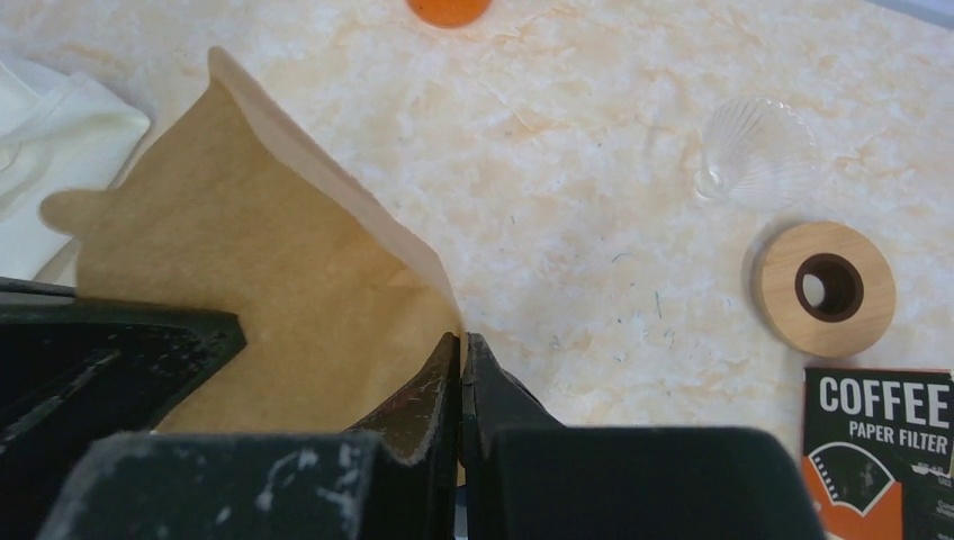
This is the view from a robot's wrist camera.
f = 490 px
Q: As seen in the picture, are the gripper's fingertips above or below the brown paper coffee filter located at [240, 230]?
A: Below
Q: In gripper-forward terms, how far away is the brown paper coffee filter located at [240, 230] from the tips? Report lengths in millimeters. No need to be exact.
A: Roughly 11 millimeters
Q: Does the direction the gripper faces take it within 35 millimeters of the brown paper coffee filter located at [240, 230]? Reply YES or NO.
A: NO
